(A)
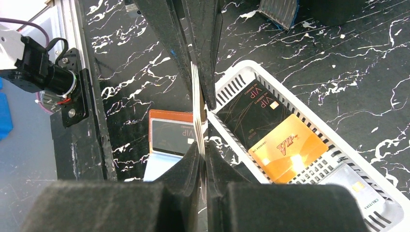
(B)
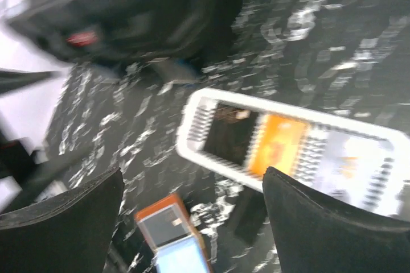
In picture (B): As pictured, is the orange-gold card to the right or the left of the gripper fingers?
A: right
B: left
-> A: right
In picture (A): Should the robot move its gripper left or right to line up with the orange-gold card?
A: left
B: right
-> B: right
